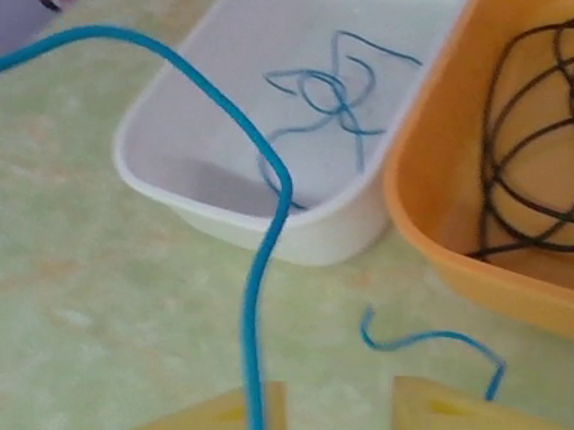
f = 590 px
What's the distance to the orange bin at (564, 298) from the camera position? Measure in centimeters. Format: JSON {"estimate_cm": 20.0}
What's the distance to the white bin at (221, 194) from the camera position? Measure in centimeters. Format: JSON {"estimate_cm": 36.9}
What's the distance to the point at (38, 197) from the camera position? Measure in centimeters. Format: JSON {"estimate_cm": 43.3}
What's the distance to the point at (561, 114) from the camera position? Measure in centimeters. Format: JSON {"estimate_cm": 31.1}
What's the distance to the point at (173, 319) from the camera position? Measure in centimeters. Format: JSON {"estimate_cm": 33.3}
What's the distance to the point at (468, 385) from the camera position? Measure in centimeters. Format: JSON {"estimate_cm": 25.9}
